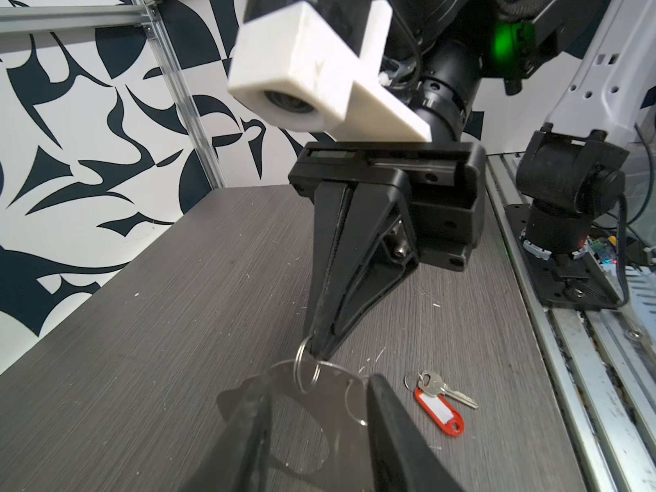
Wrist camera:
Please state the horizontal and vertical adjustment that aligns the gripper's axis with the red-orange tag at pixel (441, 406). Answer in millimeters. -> right 118, down 160
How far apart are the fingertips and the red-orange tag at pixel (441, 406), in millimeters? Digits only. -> 223
